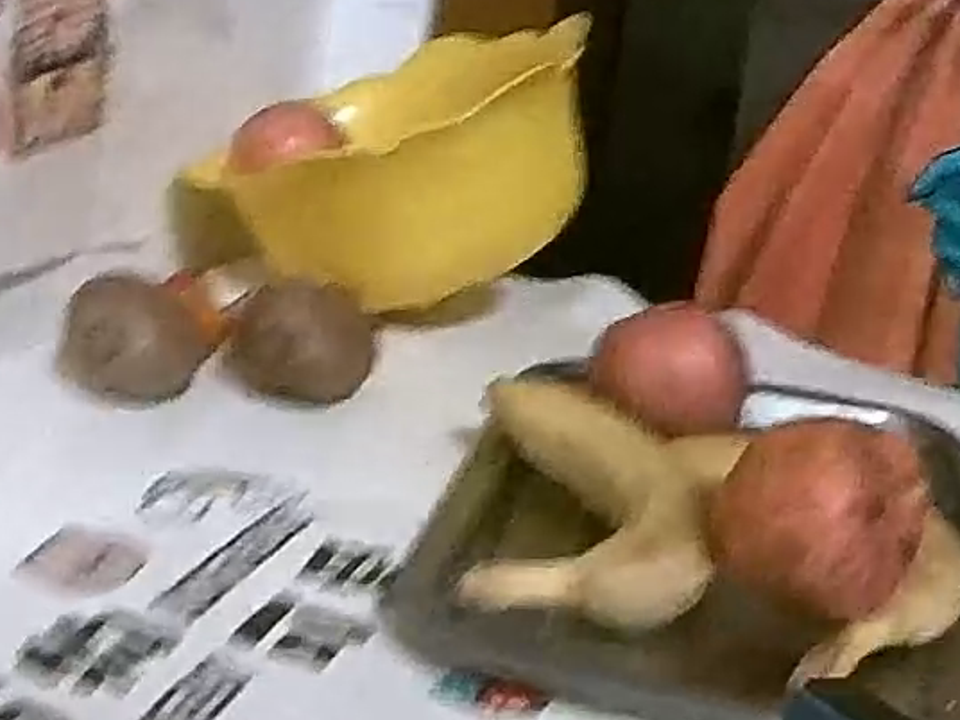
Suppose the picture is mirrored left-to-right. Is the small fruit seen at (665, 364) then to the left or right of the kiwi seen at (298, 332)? left
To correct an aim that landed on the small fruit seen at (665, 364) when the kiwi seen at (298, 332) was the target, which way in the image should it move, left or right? left
